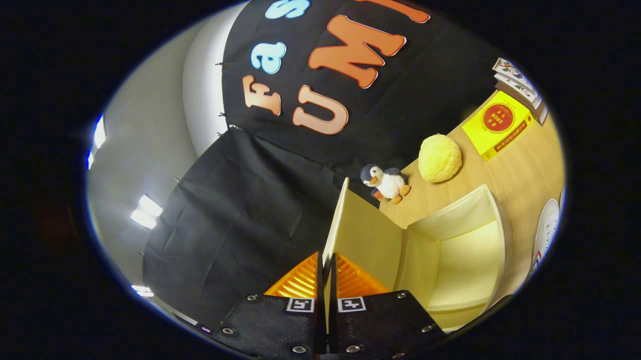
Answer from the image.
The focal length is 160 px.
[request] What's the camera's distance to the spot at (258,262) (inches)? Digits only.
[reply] 32.2
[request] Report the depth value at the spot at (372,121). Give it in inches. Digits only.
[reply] 29.4
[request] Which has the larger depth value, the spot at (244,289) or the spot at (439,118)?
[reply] spot at (244,289)
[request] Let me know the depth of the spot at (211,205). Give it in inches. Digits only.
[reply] 34.5
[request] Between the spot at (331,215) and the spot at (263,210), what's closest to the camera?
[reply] spot at (263,210)
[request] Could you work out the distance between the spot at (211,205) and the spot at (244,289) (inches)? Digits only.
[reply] 25.3
